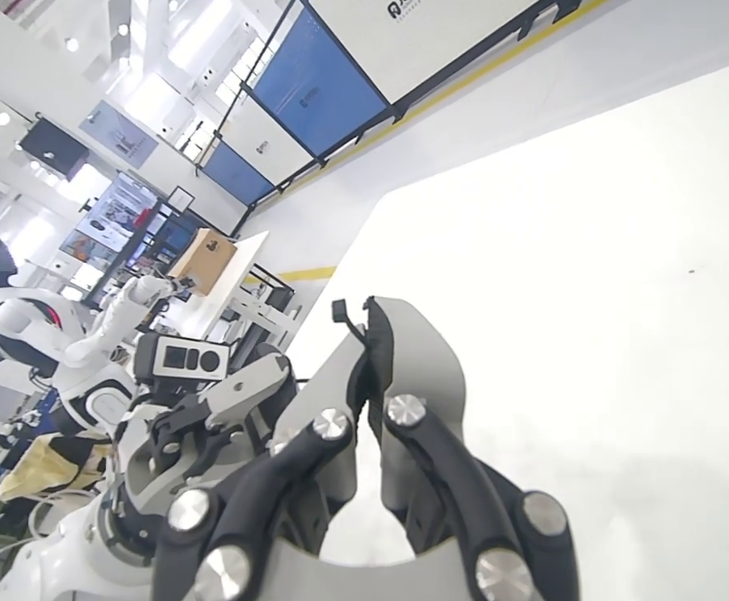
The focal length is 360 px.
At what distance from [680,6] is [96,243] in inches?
208.55

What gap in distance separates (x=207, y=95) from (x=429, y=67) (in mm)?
3591

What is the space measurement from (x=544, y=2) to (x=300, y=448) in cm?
287.2

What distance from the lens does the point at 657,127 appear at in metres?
0.335

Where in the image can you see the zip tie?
[338,312]

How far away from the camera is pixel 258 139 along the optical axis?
14.189ft

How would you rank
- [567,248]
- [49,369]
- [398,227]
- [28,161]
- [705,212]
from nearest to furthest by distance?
1. [705,212]
2. [567,248]
3. [398,227]
4. [49,369]
5. [28,161]

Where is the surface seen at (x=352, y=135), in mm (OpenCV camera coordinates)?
(-92, -1592, 3637)

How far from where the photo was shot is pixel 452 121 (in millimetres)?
2383

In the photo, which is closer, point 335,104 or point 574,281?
point 574,281

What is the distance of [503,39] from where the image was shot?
7.782ft

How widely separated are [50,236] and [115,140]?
133.2 cm

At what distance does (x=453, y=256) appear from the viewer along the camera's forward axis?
0.472 metres

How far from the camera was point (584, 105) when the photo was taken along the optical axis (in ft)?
4.980

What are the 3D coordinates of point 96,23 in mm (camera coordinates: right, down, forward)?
(-2953, -3072, 4515)

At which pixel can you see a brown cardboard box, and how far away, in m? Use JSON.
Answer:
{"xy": [206, 248], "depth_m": 2.059}

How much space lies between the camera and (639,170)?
0.325 m

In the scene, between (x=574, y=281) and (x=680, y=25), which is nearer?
(x=574, y=281)

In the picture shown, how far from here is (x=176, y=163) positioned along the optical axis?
4.815 m
